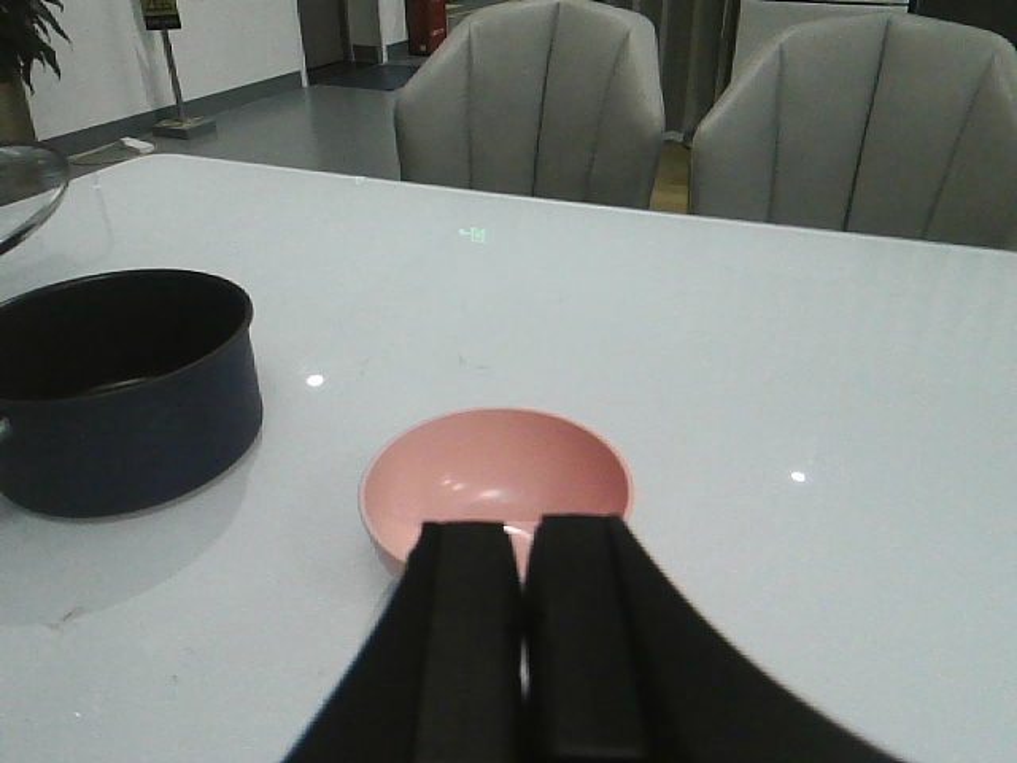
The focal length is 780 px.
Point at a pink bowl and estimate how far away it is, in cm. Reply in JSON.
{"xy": [485, 464], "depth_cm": 43.7}
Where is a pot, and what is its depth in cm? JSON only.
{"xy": [132, 398], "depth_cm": 41.6}
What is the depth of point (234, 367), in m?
0.463
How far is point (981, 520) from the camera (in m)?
0.444
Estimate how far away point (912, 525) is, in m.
0.441
